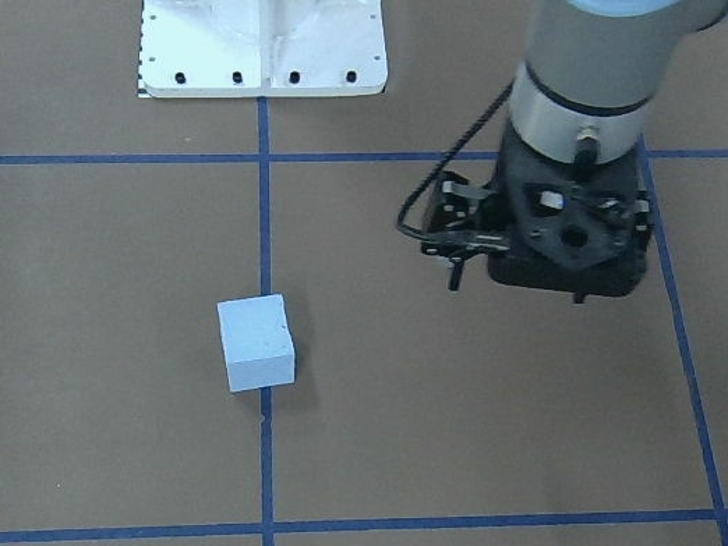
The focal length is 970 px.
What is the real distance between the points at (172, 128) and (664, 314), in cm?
53.5
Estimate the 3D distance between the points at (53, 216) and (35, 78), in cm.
17.5
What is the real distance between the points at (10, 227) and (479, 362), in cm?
47.5
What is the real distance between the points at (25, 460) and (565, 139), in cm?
54.6
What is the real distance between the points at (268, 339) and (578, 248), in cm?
37.2
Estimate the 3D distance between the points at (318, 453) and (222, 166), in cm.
33.0
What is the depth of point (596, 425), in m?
0.888
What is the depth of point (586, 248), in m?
0.527
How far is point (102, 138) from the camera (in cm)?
100.4
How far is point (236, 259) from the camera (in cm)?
94.4
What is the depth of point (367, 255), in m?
0.959
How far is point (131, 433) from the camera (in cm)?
86.5
